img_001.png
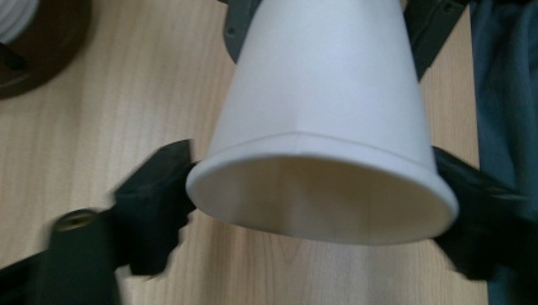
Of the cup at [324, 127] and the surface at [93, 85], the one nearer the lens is the cup at [324, 127].
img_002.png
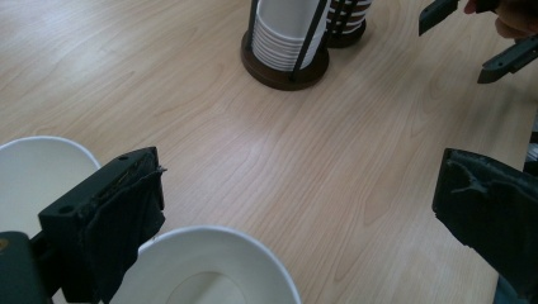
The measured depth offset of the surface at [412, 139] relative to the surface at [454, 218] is 23.9 cm.
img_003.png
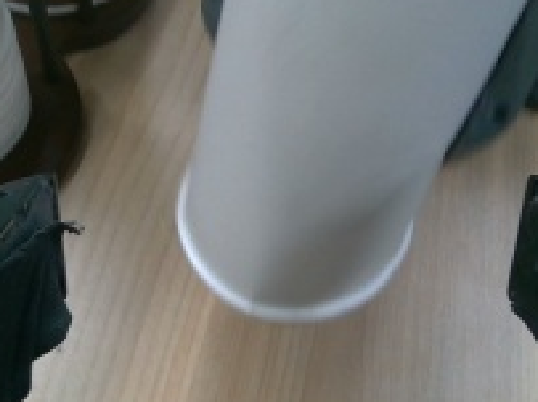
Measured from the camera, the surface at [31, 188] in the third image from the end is 13.6 cm away.
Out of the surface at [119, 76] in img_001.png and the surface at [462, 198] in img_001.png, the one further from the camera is the surface at [119, 76] in img_001.png.
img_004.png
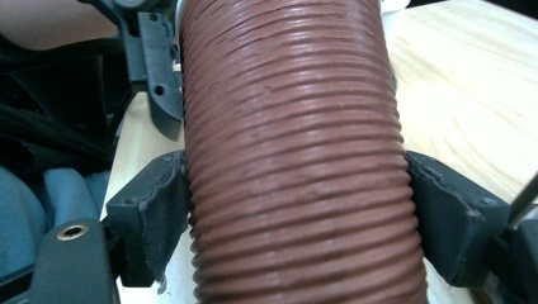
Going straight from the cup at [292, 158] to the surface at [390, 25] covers 29.1 cm.
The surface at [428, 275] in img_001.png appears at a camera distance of 16.1 cm.
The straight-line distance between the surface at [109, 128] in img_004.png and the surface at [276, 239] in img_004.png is 41.5 cm.
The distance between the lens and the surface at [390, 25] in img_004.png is 28.9 cm.
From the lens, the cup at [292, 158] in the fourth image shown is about 6.3 cm away.
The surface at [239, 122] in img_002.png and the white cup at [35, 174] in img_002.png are 16.9 cm apart.
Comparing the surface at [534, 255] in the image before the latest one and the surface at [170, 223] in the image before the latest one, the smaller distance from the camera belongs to the surface at [534, 255] in the image before the latest one.
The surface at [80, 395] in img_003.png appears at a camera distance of 19.8 cm.
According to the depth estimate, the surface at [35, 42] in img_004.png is 27.7 cm from the camera.
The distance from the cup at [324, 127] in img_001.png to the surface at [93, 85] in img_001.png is 14.6 cm.
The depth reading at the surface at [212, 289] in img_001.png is 14.0 cm.
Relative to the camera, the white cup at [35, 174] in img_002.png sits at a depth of 16.4 cm.
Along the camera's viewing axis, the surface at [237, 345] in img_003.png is 21.8 cm out.
